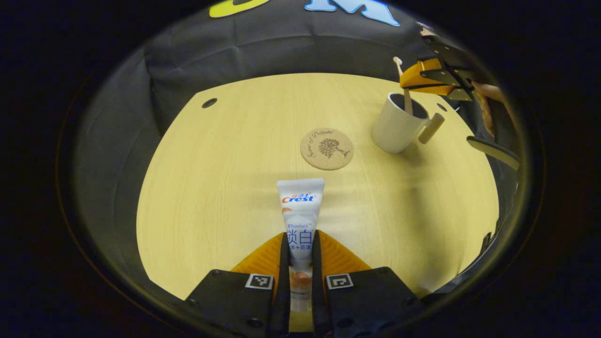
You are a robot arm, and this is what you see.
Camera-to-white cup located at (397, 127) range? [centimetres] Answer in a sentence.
The depth is 19.9 centimeters.
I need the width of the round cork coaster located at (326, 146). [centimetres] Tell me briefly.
Somewhere near 9.7 centimeters.
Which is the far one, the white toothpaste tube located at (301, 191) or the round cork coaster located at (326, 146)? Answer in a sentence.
The round cork coaster is more distant.
